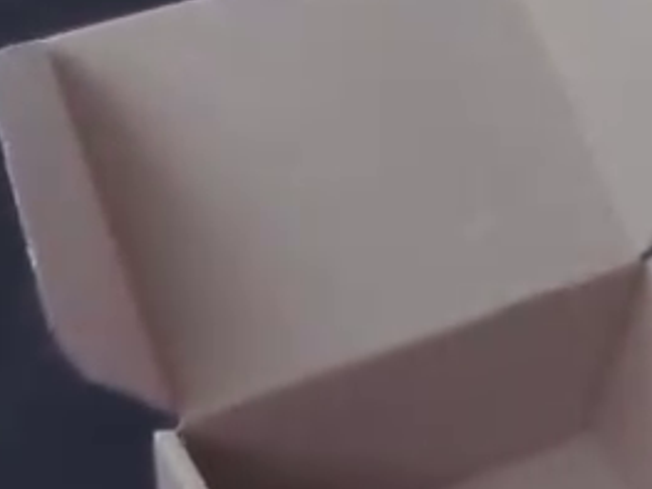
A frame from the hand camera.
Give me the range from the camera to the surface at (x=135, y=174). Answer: 39.6 centimeters
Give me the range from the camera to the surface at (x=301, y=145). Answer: 41.1 centimeters
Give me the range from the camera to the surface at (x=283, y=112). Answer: 41.4 centimeters
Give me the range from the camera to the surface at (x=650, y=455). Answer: 45.5 centimeters
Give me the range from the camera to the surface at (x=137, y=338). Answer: 36.1 centimeters
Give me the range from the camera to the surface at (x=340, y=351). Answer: 39.4 centimeters
